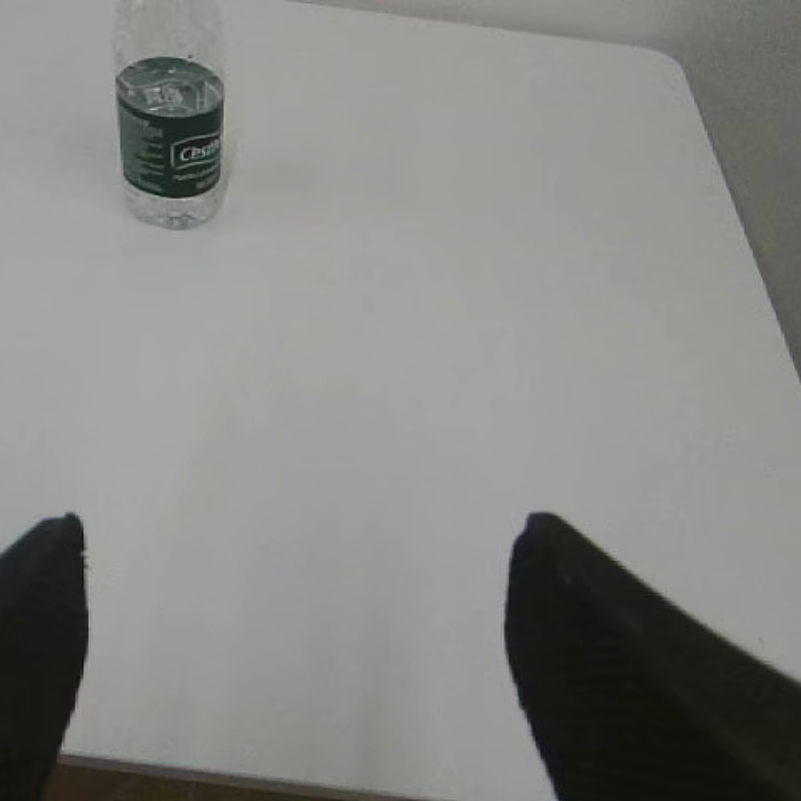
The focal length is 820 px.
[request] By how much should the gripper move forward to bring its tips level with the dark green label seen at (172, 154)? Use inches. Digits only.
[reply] 14.2
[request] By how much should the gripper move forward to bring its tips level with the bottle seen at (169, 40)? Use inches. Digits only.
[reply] 13.8
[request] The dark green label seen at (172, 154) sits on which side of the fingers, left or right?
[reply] left
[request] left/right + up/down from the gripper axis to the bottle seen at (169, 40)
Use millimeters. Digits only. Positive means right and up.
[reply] (-56, 53)
